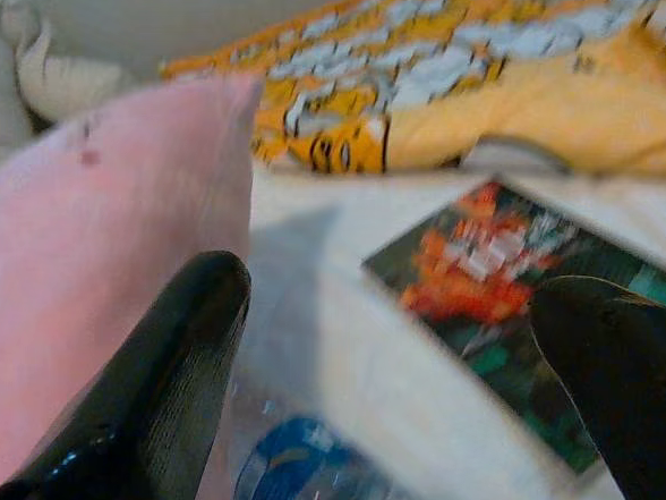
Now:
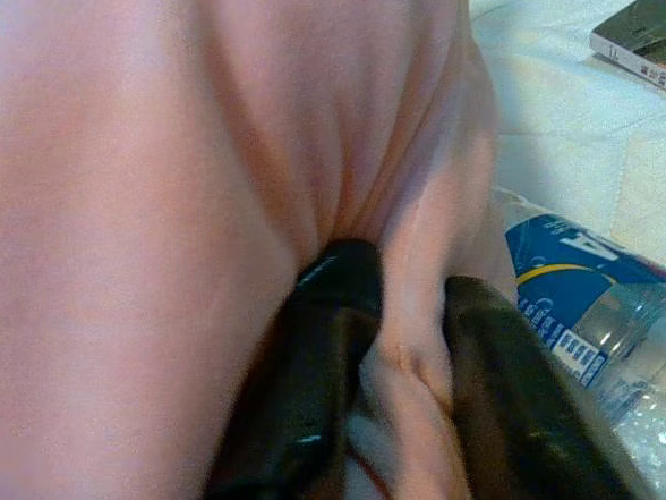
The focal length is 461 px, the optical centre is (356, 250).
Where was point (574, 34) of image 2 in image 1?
[356, 257]
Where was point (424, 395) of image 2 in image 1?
out of view
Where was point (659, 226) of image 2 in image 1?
[381, 411]
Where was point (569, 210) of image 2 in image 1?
[332, 398]
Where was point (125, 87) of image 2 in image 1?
out of view
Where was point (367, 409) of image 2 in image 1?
out of view
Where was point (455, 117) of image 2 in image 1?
hidden
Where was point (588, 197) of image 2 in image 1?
[345, 388]
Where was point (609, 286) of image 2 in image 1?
[327, 465]
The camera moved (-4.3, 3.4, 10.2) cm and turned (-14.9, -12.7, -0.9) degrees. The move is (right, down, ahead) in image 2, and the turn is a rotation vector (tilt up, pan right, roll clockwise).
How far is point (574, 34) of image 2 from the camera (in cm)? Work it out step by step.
In image 1: (356, 257)
Lens distortion: small
Corrected for the turn = (356, 257) rotated by (14.9, 12.7, 0.9) degrees = (463, 134)
Disparity in x = 463 - 574 = -111 px
Pixels from centre = 463 - 356 = 107 px
Depth = (focal length * move right - pixels from centre * move ahead) / disparity = (461 * (-4.3) - 107 * 10.2) / (-111) = (-1982.3 - 1091.4) / (-111) = -3073.7 / (-111) = 27.7 cm
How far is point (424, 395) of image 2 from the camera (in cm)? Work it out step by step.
In image 1: out of view, so can't triangulate
Depth ≈ 7.3 cm
